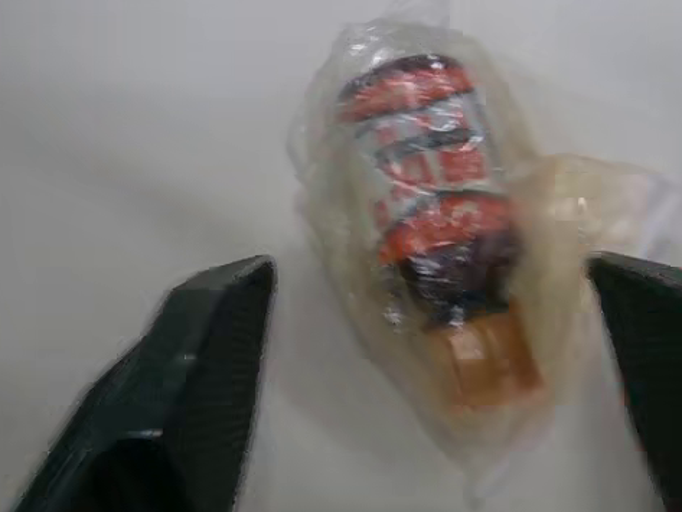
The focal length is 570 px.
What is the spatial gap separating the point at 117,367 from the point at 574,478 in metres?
0.085

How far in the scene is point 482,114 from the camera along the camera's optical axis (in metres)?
0.102

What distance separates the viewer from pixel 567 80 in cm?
12.4

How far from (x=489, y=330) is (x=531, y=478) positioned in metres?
0.033

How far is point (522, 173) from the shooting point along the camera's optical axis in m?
0.107

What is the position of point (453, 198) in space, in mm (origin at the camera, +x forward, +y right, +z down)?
(97, 20, -10)

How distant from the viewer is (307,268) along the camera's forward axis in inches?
4.50

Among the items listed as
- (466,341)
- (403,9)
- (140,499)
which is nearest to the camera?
(140,499)

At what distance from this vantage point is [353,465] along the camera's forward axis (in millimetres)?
104

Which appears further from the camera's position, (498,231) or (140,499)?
(498,231)

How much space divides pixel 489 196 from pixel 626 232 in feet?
0.127

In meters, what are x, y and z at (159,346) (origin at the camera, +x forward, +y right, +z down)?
(0.067, -0.021, 0.011)

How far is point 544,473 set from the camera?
10.6 centimetres

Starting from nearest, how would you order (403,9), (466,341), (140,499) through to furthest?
(140,499) < (466,341) < (403,9)

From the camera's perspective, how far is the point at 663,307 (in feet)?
0.249

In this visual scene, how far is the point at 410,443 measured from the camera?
4.17 inches

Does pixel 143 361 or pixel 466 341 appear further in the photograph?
pixel 466 341

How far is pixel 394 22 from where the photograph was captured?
127 millimetres

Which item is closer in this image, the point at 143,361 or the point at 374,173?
the point at 143,361

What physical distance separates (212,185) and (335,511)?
67mm

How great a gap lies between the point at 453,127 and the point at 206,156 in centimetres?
5.2

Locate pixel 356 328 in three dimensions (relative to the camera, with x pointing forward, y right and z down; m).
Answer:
(0.111, 0.003, 0.014)
